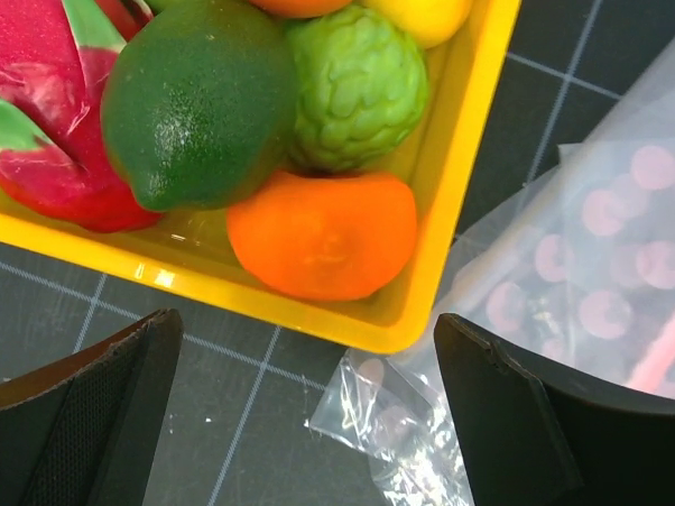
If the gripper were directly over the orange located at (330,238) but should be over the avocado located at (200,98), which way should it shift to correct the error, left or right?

left

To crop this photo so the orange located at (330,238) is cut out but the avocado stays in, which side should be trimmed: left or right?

right

